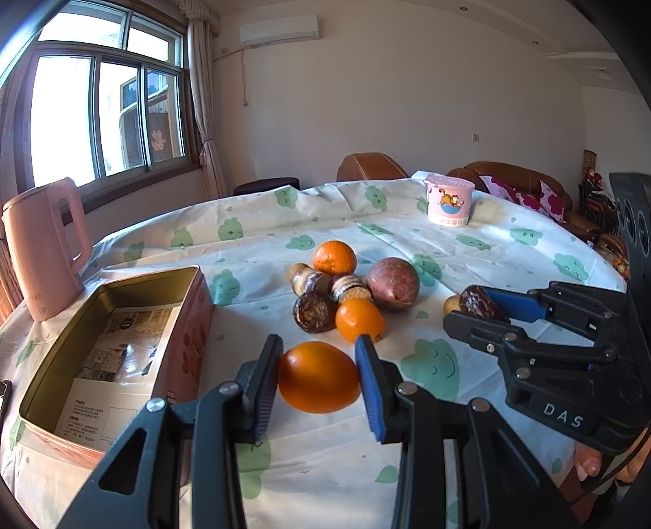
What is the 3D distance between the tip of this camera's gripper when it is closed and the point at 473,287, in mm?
101

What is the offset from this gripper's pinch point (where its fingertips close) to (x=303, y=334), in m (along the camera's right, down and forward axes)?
(-0.012, 0.012, 0.073)

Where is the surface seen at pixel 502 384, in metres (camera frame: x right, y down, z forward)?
(0.134, 0.077, 0.133)

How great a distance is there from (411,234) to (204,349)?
34.2cm

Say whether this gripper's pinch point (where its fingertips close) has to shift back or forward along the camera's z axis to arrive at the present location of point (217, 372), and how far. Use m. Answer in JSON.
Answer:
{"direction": "forward", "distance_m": 0.039}

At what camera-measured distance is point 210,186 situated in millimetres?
2069

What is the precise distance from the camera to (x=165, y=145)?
160.3 centimetres

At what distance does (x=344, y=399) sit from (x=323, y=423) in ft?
0.176

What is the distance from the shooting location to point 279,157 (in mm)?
2285

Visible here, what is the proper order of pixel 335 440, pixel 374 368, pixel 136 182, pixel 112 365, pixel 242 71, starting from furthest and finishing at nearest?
pixel 242 71 → pixel 136 182 → pixel 112 365 → pixel 335 440 → pixel 374 368

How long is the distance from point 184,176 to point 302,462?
219.2 cm

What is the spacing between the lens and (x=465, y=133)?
203.9cm

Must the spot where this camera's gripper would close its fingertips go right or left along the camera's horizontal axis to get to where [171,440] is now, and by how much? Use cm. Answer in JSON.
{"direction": "left", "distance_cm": 4.6}

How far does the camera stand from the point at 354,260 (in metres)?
0.257

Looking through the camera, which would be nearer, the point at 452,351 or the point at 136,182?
the point at 452,351

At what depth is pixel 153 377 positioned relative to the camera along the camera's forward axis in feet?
0.520

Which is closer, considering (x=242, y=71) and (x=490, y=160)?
(x=242, y=71)

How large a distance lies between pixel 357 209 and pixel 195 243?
0.299 m

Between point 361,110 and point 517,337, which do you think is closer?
point 517,337

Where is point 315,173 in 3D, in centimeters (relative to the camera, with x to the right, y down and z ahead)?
(-2.4, -106.9, 236.7)

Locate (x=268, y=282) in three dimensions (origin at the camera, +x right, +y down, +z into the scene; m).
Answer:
(-0.056, 0.004, 0.275)

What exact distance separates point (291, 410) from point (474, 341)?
0.117 metres

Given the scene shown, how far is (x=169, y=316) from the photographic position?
0.748 feet

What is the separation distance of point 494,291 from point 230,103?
2749 mm

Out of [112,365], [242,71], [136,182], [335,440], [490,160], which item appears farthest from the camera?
[490,160]

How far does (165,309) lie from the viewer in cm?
23.9

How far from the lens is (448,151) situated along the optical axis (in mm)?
2174
